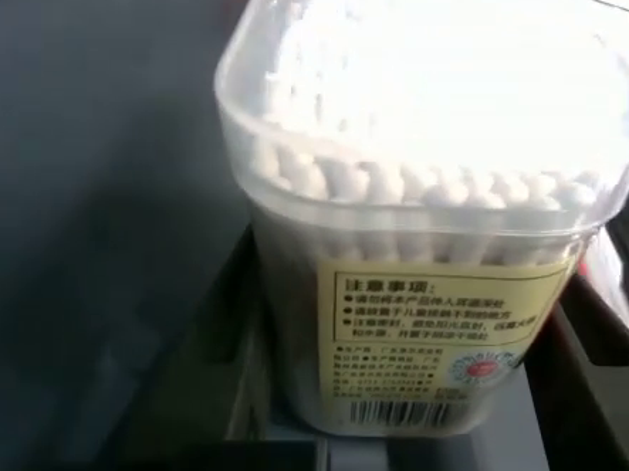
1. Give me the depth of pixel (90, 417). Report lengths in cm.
That's 11.3 centimetres.
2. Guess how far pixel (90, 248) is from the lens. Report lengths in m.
Roughly 0.148 metres from the viewpoint.
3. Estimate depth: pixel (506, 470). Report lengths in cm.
10.4 centimetres, roughly.
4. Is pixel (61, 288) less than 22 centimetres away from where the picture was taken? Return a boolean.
true
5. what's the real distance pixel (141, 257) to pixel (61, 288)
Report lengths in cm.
It comes to 2.3 centimetres.
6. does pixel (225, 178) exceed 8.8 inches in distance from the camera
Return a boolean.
false
